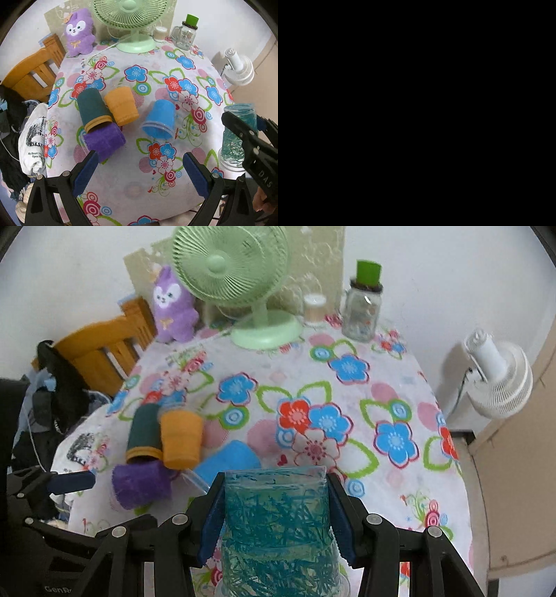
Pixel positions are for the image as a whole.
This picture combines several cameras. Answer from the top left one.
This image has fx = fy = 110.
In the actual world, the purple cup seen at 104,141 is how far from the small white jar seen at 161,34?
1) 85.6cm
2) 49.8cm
2
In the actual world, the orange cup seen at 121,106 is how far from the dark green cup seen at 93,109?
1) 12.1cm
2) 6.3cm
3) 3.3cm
2
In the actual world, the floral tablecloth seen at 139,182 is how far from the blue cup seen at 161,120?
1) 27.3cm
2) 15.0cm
2
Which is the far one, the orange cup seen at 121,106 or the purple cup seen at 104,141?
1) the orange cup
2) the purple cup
1
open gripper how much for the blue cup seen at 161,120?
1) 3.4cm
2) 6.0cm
2
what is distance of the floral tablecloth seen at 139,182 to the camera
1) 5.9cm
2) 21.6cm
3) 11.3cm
2
